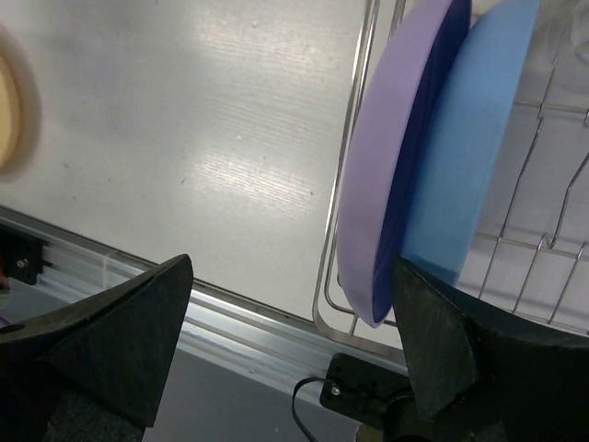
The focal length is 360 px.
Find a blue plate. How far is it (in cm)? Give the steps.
Pixel: (471, 117)
Opposite edges: (431, 124), (501, 144)
Apparent span = √((501 - 431)² + (144 - 124)²) = 73 px
Physical span ≈ 2.8 cm
Distance from the camera = focal length · physical span / apparent span = 360 · 2.8 / 73 = 13.8 cm
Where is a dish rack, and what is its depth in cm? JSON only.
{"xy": [528, 257], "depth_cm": 31.9}
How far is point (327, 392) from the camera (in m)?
0.40
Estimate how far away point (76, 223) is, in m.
0.46
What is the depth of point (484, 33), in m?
0.14
